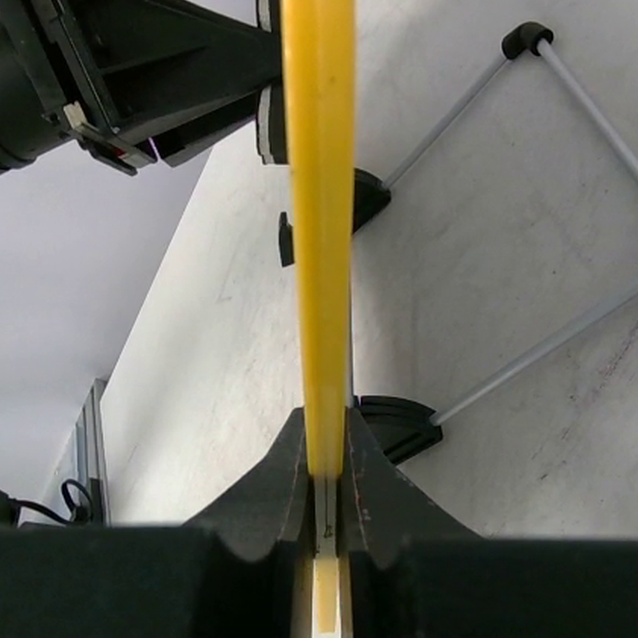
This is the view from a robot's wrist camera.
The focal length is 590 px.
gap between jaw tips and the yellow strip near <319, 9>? About 106 millimeters straight-line.
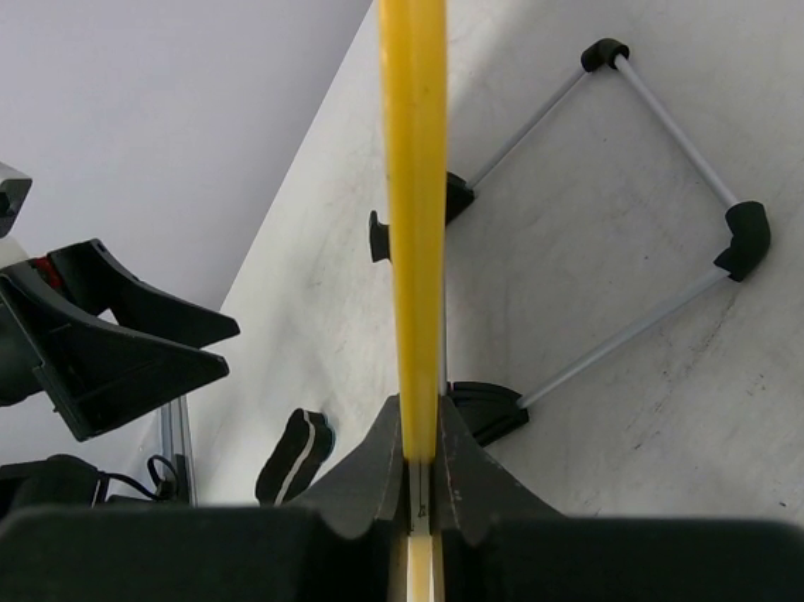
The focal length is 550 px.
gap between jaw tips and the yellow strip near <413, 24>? About 108 millimeters straight-line.
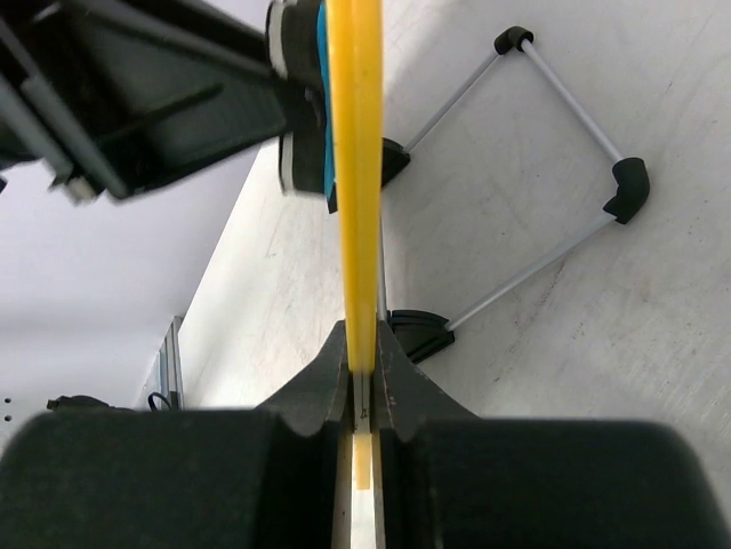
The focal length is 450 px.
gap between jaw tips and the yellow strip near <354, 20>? About 108 millimeters straight-line.
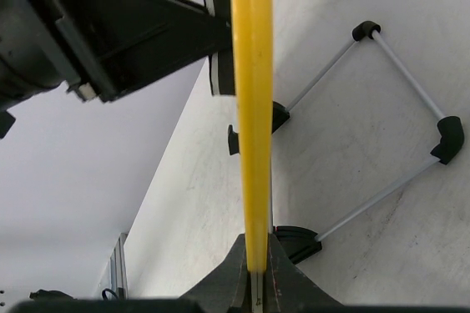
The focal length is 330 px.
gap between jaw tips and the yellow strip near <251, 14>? About 108 millimeters straight-line.
